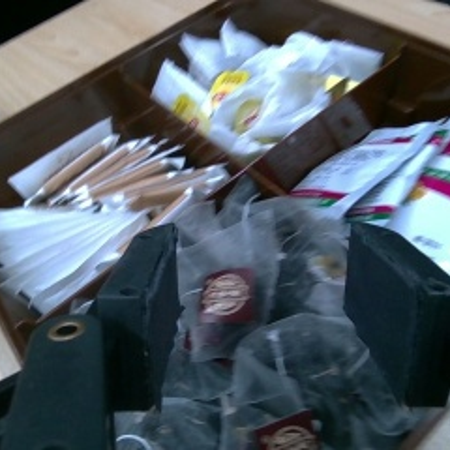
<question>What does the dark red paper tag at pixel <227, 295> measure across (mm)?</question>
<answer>19 mm</answer>
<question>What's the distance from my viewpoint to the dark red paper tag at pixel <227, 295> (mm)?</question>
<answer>155 mm</answer>
